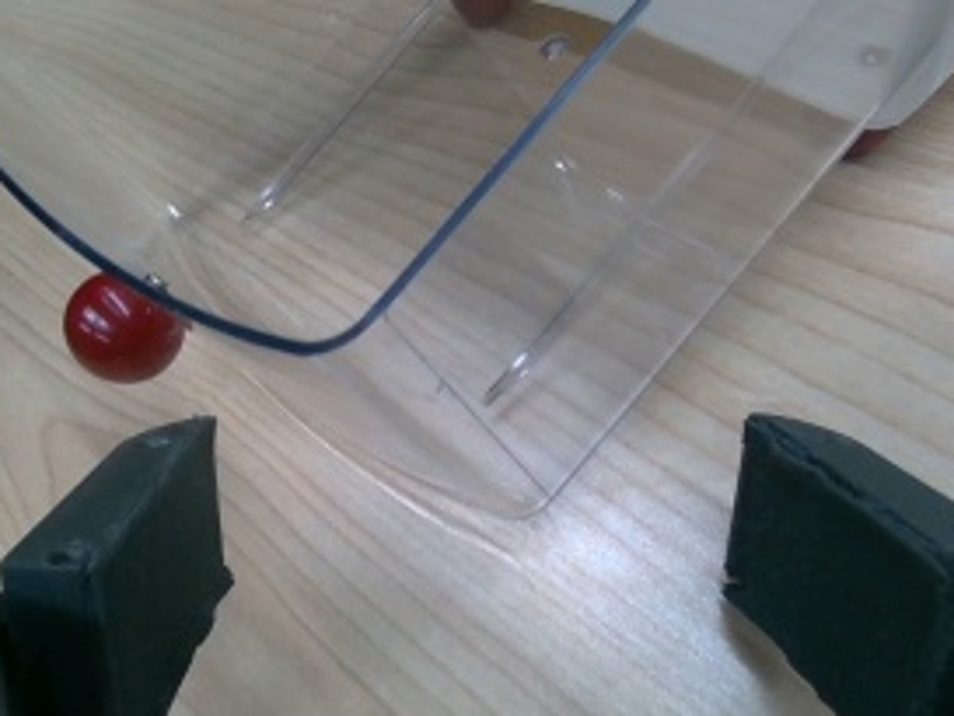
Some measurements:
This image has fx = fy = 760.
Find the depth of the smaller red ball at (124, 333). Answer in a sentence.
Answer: Relative to the camera, the smaller red ball at (124, 333) sits at a depth of 0.109 m.
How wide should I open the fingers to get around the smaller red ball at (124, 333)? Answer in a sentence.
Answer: Side to side, the width of the smaller red ball at (124, 333) is about 0.015 m.
